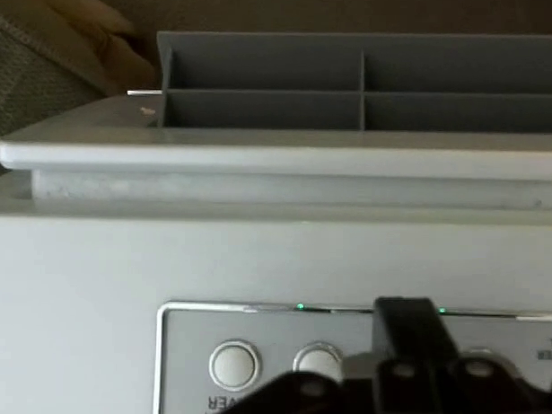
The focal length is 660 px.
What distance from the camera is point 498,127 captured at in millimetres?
254

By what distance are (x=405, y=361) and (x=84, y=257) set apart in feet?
0.394

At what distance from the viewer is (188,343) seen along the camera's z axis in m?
0.204

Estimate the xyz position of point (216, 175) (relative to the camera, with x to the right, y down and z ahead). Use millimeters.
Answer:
(-19, -10, 215)

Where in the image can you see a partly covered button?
[319,360]

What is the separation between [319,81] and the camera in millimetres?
274

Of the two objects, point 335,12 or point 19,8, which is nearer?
point 19,8

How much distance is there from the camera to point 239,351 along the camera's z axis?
0.201 metres

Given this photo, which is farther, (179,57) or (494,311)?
(179,57)

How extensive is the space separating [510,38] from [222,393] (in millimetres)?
175

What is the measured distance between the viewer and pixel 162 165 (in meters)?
0.213

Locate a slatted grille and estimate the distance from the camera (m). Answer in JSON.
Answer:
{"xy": [519, 91], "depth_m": 0.260}

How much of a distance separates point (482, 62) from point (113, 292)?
166 millimetres

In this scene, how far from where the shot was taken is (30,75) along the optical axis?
36.1 centimetres

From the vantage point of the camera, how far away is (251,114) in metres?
0.268

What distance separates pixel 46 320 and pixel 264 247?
0.243 feet

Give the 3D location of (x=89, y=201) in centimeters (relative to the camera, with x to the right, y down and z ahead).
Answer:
(-6.2, -0.2, 22.1)

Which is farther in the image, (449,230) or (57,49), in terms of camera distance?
(57,49)

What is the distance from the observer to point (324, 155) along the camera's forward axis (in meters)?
0.207
